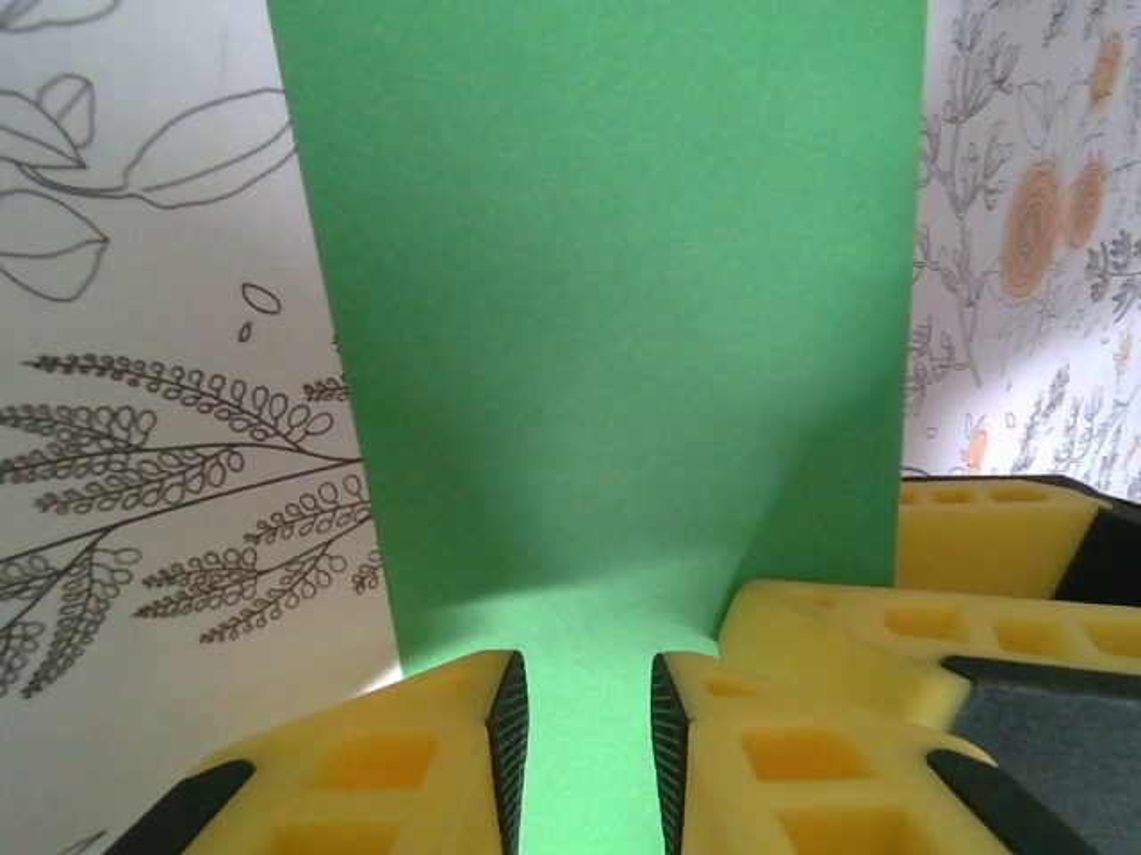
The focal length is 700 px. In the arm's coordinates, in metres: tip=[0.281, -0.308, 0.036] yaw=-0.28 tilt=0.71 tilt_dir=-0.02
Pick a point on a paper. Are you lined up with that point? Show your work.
Paper: at (607, 303)
Going straight down, the gripper lands at: (520, 631)
Gap right in the picture ≈ 0.013 m
Gap up in the picture ≈ 0.049 m
Picture right, in the arm's axes = (cos(yaw), sin(yaw)) = (cos(-0.28), sin(-0.28)) = (0.961, -0.276)
Picture up, in the arm's axes = (-sin(yaw), cos(yaw)) = (0.276, 0.961)
Move = gap right * picture right + gap up * picture up = 0.013 * (0.961, -0.276) + 0.049 * (0.276, 0.961) = (0.026, 0.044) m
Target = tip + move = (0.281, -0.308) + (0.026, 0.044) = (0.307, -0.264) m
Length of the move = sqrt(0.026^2 + 0.044^2) = 0.051 m
Lined up (within 0.02 m)? 0.051 >= 0.02, so no
